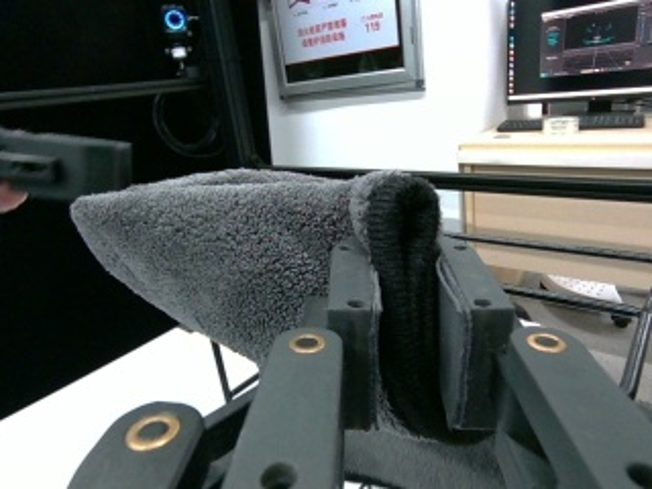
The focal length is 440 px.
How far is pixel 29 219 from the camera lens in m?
1.329

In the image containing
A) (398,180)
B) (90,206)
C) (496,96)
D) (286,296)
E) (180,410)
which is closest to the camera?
(180,410)

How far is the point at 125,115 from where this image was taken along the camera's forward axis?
1.452 metres

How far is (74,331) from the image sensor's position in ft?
4.865

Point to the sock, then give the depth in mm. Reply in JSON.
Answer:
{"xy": [235, 245], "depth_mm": 135}

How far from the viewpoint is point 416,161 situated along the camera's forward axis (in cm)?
151.6

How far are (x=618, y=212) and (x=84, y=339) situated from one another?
169.5 centimetres

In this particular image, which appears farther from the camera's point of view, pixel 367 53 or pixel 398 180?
pixel 367 53

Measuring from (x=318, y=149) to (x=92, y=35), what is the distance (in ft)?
2.695

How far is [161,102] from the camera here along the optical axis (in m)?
1.528

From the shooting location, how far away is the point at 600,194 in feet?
2.911

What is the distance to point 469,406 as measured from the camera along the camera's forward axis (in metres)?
0.078

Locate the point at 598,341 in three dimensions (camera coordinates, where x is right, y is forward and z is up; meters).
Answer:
(0.977, 1.512, -0.348)

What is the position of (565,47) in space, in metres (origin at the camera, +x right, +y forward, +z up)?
(0.831, 1.467, 0.683)

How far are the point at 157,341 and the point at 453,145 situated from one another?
42.65 inches

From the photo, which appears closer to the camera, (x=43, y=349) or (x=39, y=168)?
(x=39, y=168)

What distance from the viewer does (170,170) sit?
1.600 meters

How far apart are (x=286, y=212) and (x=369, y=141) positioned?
1543mm
